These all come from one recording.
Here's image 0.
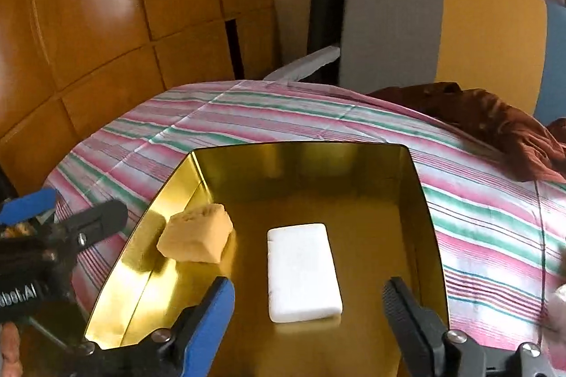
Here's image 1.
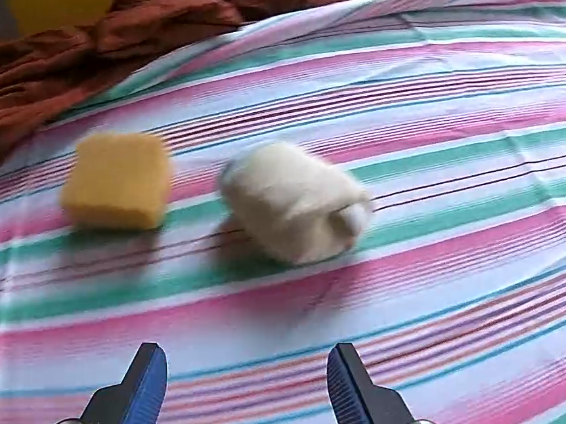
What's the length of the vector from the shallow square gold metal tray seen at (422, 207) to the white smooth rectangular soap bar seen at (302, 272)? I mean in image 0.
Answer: The distance is about 0.119 m.
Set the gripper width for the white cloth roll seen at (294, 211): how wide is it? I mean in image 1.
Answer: Around 0.056 m across.
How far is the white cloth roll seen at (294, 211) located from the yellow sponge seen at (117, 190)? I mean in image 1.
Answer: They're about 0.100 m apart.
